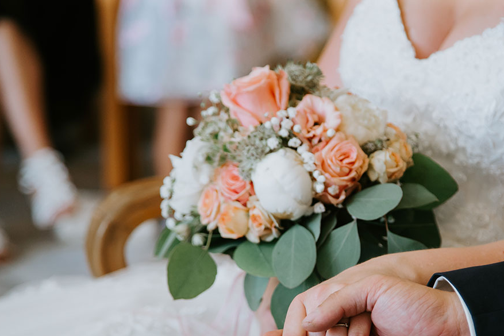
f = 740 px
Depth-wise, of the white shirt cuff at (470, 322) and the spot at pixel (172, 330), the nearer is the white shirt cuff at (470, 322).
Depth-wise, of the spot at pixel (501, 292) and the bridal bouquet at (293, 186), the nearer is the spot at pixel (501, 292).
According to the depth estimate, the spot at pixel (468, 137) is eighty-four centimetres from the camera.
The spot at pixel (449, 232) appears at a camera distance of eighty-seven centimetres.
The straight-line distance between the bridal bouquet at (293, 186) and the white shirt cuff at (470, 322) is twenty centimetres.
